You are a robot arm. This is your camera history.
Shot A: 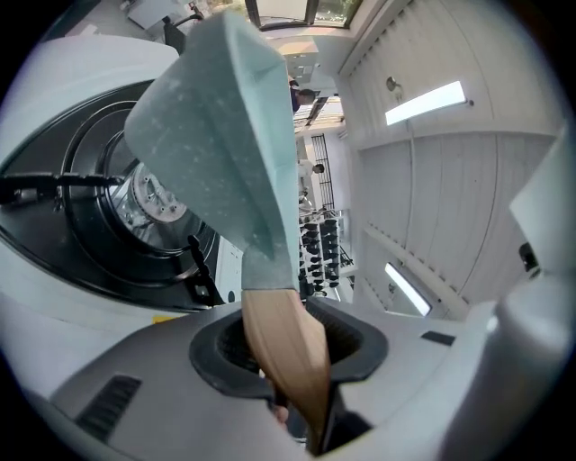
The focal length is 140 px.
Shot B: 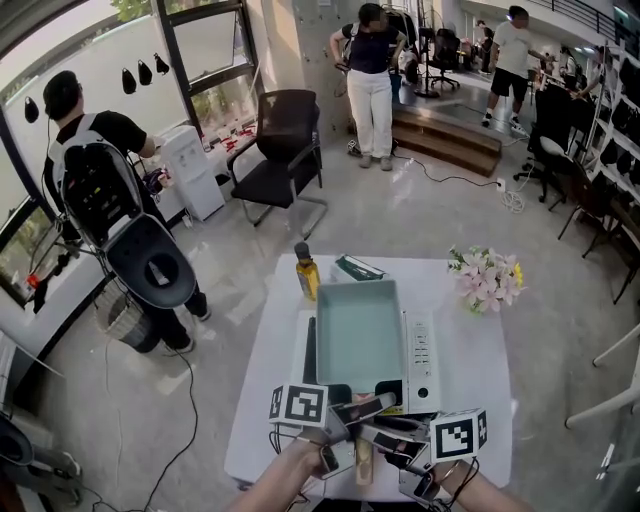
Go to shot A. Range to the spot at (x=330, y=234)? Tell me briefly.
290 cm, roughly.

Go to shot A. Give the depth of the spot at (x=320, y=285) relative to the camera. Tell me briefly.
It's about 314 cm away.

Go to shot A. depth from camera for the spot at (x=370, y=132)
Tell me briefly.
Close to 227 cm.

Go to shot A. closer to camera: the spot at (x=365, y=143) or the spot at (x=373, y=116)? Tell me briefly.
I'd say the spot at (x=373, y=116).

